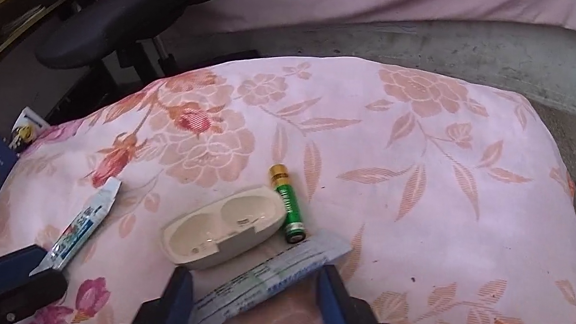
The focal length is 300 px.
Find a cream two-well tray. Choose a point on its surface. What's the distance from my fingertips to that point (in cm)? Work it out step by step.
Where the fingertips would meet: at (254, 284), depth ≈ 12.9 cm
Cream two-well tray: at (225, 227), depth ≈ 12.8 cm
Ahead = object depth − fingertip depth = 12.8 − 12.9 = -0.1 cm
Right of the fingertips ≈ -1.2 cm
Down from the fingertips ≈ -2.6 cm
Straight-line distance = √(ahead² + right² + down²) = √((-0.1)² + (-1.2)² + (-2.6)²) = 2.9 cm
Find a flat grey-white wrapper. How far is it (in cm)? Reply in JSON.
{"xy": [271, 272], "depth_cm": 11.0}
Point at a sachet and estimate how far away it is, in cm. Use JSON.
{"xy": [87, 223], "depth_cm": 14.7}
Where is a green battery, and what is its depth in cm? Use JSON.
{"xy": [291, 207], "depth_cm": 13.5}
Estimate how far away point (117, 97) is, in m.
1.27
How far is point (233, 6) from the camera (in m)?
0.78
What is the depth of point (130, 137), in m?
0.20
